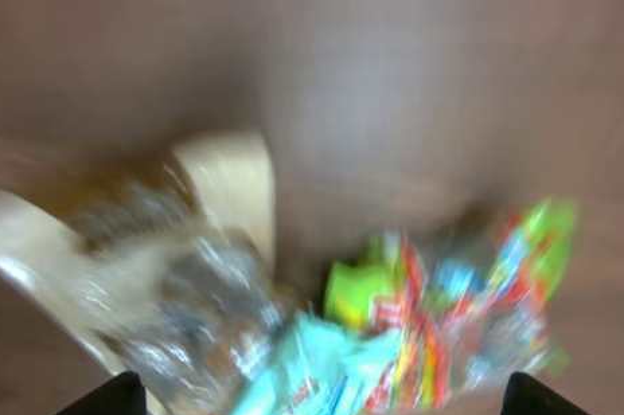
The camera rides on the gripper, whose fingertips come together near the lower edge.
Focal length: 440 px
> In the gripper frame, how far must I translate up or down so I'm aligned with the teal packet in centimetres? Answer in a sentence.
You need 11.8 centimeters down.
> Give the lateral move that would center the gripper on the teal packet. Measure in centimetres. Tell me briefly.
Estimate: 0.6 centimeters left.
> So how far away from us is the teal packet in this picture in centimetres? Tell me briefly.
About 25.1 centimeters.
